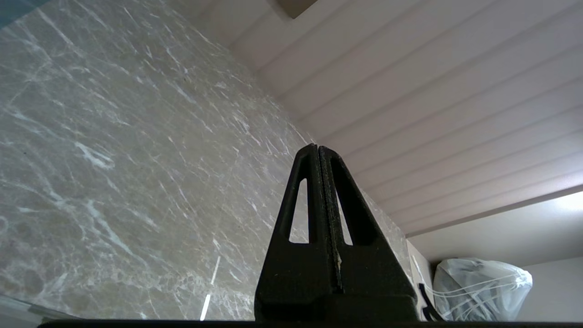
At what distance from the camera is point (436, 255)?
3.556ft

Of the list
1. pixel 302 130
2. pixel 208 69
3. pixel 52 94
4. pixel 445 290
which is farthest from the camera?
pixel 445 290

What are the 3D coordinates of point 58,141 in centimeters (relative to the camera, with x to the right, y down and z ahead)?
(-22.7, -2.6, 28.2)

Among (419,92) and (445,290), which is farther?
(445,290)

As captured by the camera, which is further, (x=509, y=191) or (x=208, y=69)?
(x=509, y=191)

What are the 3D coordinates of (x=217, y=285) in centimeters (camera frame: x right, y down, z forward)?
(-9.2, 14.5, 36.2)

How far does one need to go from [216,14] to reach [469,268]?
1069mm

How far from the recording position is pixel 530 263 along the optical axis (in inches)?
41.88

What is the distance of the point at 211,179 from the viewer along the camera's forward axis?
0.422 m

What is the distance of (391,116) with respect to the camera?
68.1cm

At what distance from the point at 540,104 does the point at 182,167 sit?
72.6 cm

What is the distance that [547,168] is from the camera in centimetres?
75.3

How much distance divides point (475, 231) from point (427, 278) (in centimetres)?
22.6

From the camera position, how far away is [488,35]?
20.85 inches

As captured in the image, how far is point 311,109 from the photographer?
2.244ft

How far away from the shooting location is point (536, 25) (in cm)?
51.0

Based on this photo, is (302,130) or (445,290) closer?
(302,130)

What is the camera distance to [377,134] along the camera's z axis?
724 millimetres

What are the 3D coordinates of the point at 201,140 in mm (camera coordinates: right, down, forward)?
(-135, -41, 436)

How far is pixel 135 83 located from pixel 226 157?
6.34 inches

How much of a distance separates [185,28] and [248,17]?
0.384ft

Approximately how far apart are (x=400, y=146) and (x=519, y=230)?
0.550m

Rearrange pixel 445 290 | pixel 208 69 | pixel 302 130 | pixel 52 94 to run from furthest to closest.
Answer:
1. pixel 445 290
2. pixel 302 130
3. pixel 208 69
4. pixel 52 94
